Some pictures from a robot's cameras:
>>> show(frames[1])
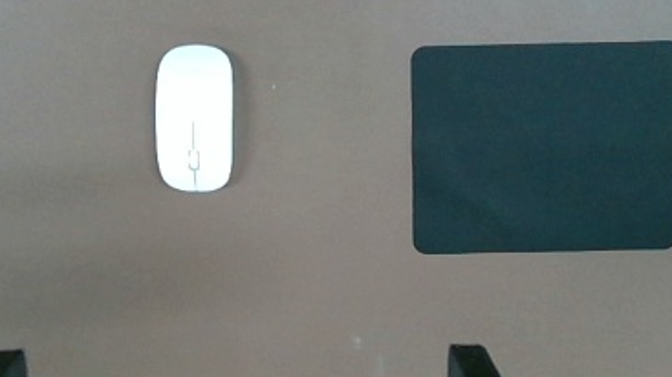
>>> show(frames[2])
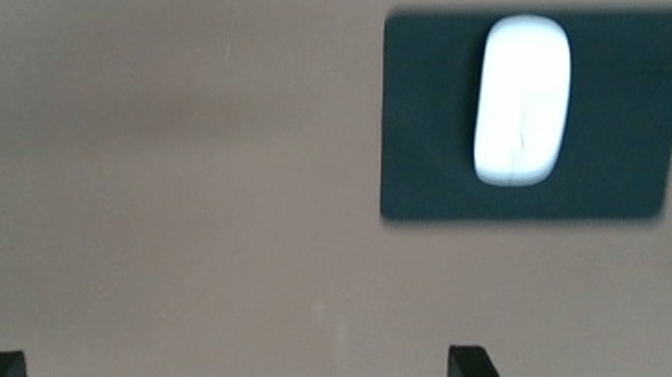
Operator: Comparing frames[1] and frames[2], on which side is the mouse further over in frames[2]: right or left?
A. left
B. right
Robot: B
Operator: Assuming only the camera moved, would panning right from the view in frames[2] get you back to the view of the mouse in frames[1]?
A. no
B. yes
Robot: B
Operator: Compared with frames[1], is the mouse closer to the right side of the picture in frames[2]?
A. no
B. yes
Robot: B
